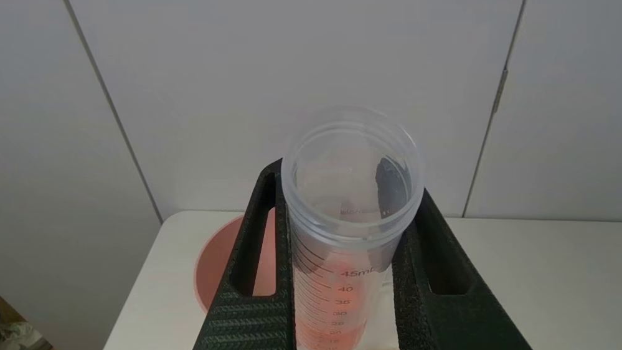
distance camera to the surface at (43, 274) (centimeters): 68.2
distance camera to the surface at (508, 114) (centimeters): 40.7
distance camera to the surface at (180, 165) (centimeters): 48.5
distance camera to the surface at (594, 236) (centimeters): 46.5
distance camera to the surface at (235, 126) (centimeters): 44.1
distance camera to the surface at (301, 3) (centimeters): 35.1
